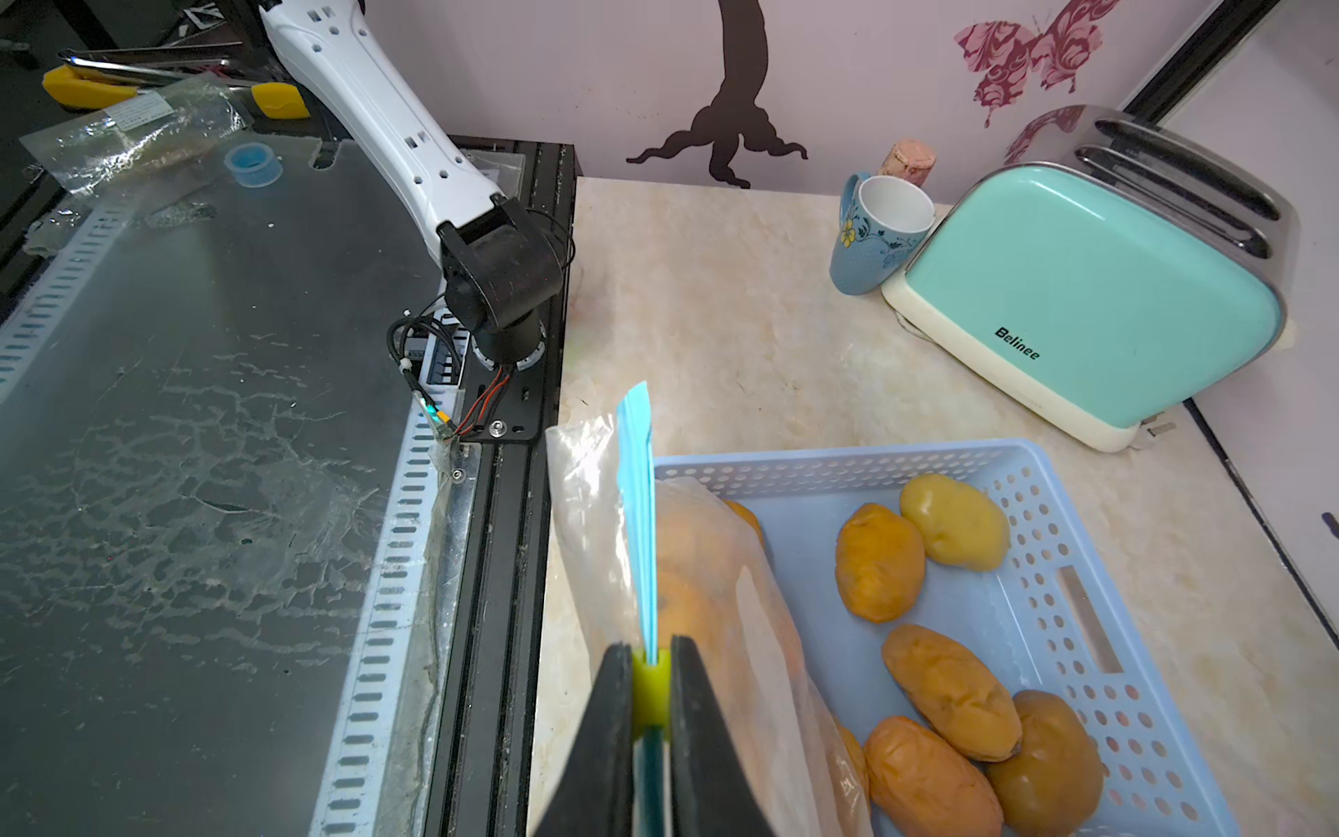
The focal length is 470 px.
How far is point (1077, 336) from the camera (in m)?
0.429
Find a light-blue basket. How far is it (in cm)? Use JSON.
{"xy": [1039, 617], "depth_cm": 37.7}
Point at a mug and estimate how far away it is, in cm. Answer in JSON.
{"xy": [886, 204], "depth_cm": 50.8}
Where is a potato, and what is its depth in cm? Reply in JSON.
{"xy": [946, 681], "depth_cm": 31.9}
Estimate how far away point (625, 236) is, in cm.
56.9
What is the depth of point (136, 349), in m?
0.436
